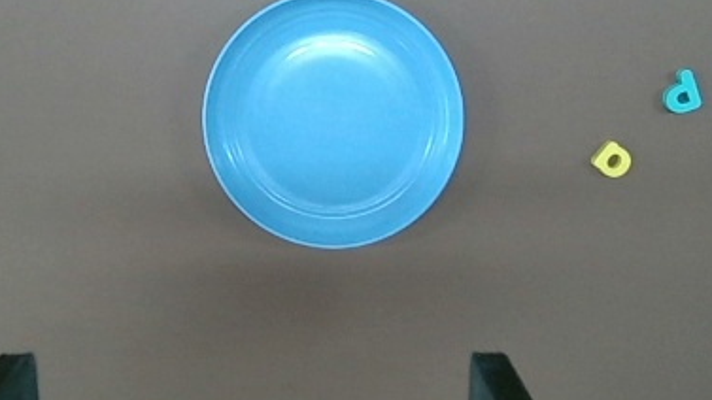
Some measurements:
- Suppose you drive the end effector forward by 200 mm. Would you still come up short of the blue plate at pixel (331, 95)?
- yes
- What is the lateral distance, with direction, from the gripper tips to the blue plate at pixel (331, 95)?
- 32 mm to the right
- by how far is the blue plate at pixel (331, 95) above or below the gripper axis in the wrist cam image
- 25 mm up
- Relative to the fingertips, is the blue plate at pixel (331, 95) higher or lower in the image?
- higher
